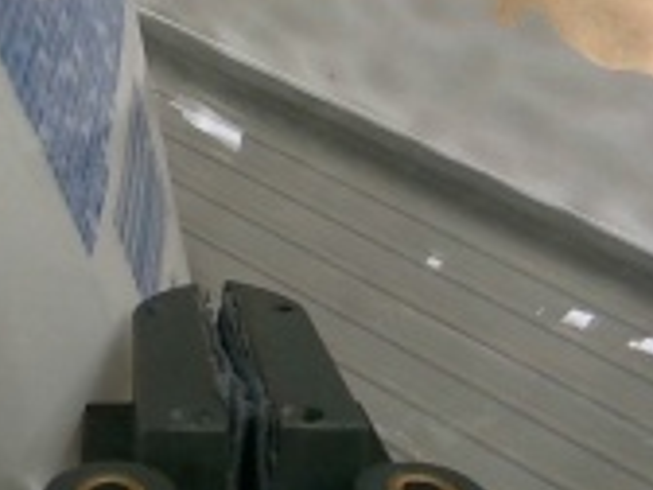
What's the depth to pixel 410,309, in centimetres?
18.7 cm
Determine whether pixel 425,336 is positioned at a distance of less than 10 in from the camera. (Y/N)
Y
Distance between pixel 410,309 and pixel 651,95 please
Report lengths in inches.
2.3 in
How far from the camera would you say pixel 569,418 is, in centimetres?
17.9 cm
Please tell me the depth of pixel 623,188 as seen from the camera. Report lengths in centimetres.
19.3 cm
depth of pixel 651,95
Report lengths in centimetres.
17.4 cm
